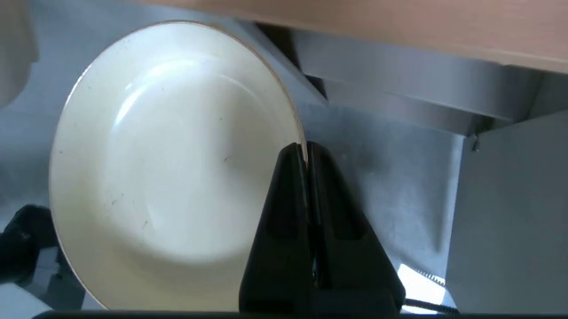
From the viewpoint of this shot, is the plate at (169, 177) under 280 millimeters away?
Yes.

what depth is the spot at pixel (203, 89) at
Report lengths in mm.
164 millimeters.

delta depth the spot at pixel (452, 142) vs the spot at pixel (304, 72) in mm?
318 millimeters.

What's the depth to the spot at pixel (153, 97) in mm?
172 millimeters.

distance from camera to the spot at pixel (391, 163) in mm?
921 millimeters.

depth of the spot at pixel (424, 189)
Report lengths in mm.
894 millimeters.

What is the true 3D distance from the spot at pixel (391, 163) to the plate at (169, 177) in mm?
853 millimeters.

